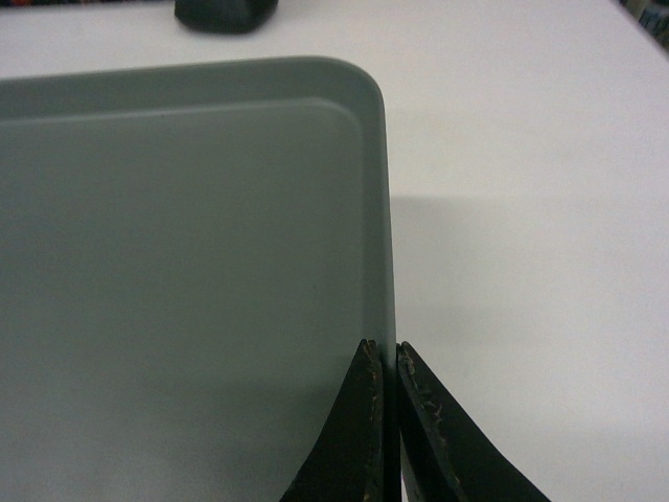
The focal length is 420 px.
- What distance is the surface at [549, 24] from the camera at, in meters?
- 0.386 meters from the camera.
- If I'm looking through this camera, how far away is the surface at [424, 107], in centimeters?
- Depth: 31.3 centimeters.
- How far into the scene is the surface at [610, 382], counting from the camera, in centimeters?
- The depth is 18.4 centimeters.
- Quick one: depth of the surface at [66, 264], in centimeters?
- The camera is 13.3 centimeters from the surface at [66, 264].
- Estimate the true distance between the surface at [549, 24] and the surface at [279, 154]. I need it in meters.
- It comes to 0.363 meters.
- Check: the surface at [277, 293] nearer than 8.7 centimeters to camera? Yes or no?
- No.
